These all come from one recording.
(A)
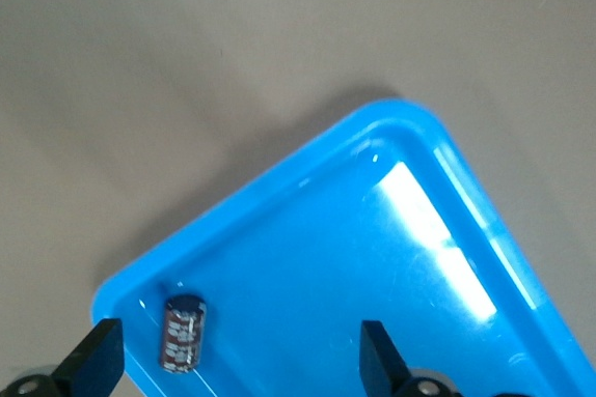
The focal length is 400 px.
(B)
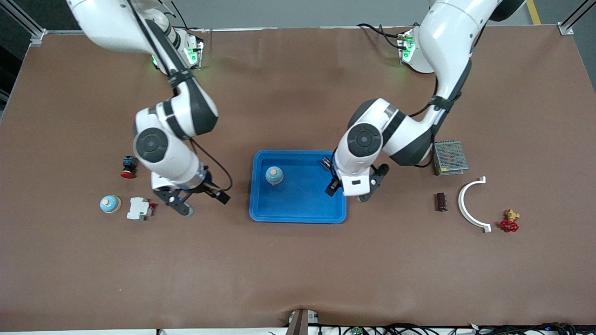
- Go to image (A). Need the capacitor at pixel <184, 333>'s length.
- 2.1 inches.
